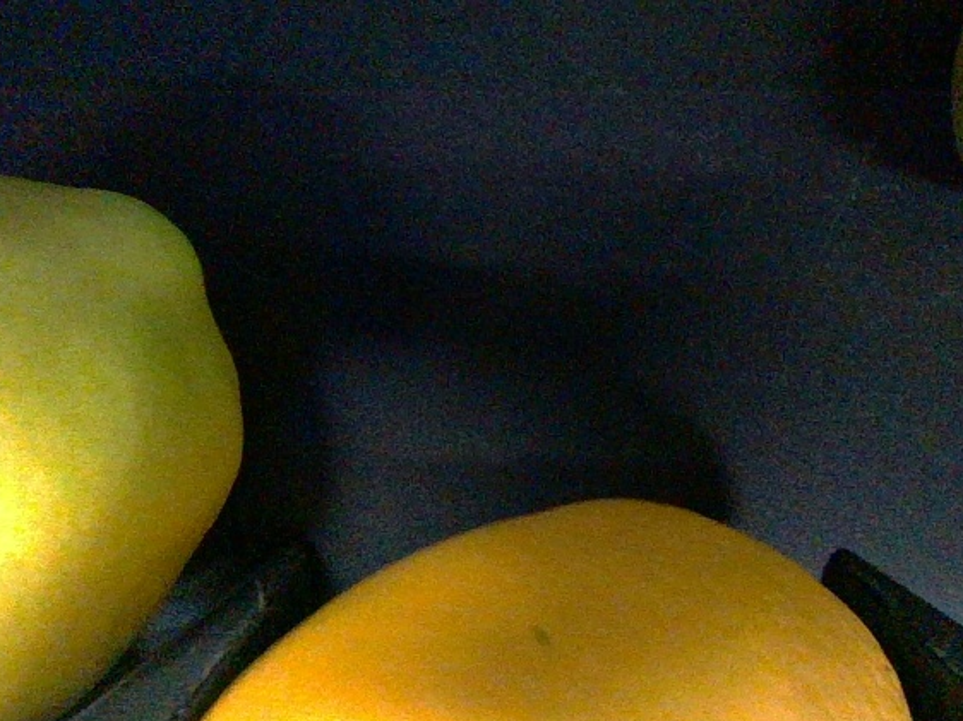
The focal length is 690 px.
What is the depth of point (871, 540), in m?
0.122
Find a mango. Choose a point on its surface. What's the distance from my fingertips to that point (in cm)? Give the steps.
Where the fingertips would meet: at (561, 572), depth: about 10.0 cm
Mango: at (544, 684), depth: about 5.8 cm
Ahead = object depth - fingertip depth = 5.8 - 10.0 = -4.2 cm
Right of the fingertips: about -0.5 cm
Down from the fingertips: about 0.0 cm
Total distance = sqrt(ahead^2 + right^2 + down^2) = sqrt((-4.2)^2 + (-0.5)^2 + 0.0^2) = 4.2 cm
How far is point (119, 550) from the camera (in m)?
0.075
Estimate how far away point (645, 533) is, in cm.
7.6
